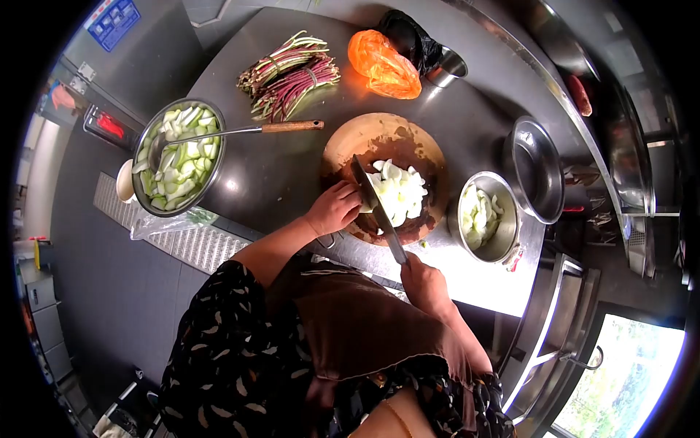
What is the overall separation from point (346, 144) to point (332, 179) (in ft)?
0.292

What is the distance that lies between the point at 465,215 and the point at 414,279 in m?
0.312

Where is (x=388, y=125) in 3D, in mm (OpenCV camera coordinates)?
(82, -263, 513)

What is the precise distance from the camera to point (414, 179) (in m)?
0.513

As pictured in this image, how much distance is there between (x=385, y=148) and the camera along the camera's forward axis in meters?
0.510

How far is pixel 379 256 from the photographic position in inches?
21.76

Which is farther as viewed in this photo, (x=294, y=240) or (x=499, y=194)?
(x=499, y=194)

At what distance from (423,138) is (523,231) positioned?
546mm

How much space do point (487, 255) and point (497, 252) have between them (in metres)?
0.040

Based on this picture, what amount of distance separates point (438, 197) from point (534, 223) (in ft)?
1.800

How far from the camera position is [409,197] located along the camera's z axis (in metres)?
0.508

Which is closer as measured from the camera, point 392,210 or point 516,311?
point 392,210

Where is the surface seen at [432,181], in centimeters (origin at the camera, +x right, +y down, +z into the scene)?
(19.7, -12.7, 53.9)

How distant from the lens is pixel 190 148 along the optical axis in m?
0.355

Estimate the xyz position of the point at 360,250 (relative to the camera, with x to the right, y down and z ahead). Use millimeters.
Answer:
(11, 46, 539)

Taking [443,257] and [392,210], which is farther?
[443,257]

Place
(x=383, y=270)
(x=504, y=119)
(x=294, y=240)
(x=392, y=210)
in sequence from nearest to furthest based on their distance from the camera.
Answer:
(x=294, y=240) → (x=392, y=210) → (x=383, y=270) → (x=504, y=119)

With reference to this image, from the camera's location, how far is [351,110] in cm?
54.7

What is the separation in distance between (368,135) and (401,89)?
8.81 inches

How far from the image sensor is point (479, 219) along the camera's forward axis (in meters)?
0.561

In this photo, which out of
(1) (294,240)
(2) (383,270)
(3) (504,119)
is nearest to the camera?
(1) (294,240)

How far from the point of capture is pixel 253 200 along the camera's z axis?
19.24 inches

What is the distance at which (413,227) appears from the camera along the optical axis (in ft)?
1.730
